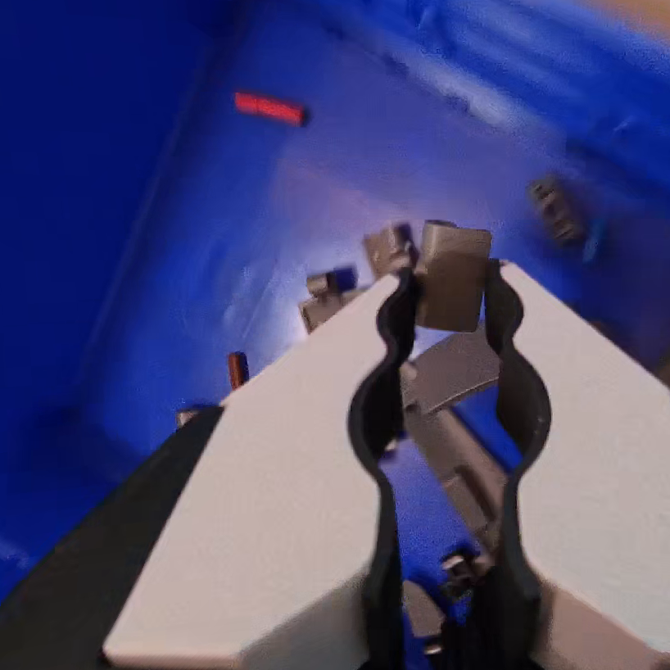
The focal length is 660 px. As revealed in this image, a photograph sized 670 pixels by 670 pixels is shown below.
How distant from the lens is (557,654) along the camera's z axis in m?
0.066

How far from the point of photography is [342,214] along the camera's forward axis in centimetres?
22.7

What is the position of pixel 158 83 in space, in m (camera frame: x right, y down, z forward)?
(-0.053, -0.080, 0.224)

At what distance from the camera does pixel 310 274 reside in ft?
0.768

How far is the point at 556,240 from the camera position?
7.91 inches

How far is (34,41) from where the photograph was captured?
18.4 centimetres

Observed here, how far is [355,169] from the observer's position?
22.3 centimetres

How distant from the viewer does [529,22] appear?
0.113 meters

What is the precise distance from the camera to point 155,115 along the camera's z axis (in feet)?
0.757

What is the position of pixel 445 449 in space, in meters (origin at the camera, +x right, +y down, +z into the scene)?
(0.039, 0.039, 0.222)

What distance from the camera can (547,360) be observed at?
0.323ft

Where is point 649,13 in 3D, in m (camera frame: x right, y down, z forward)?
(0.095, -0.096, 0.185)
